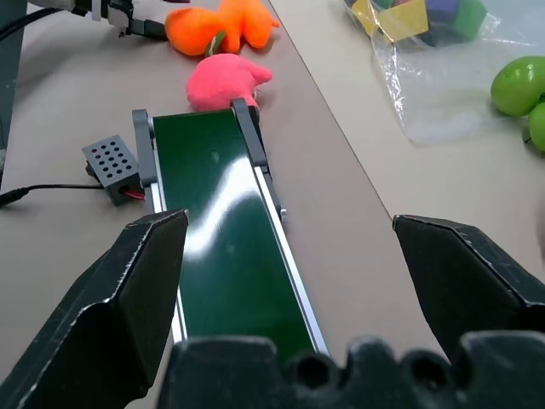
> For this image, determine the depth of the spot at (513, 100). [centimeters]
around 41.5 cm
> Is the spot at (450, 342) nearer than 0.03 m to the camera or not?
no
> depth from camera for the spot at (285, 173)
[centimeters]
around 37.5 cm
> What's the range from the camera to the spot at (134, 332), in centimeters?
around 6.2 cm
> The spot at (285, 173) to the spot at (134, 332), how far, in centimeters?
around 32.2 cm
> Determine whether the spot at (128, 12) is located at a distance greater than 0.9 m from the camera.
no
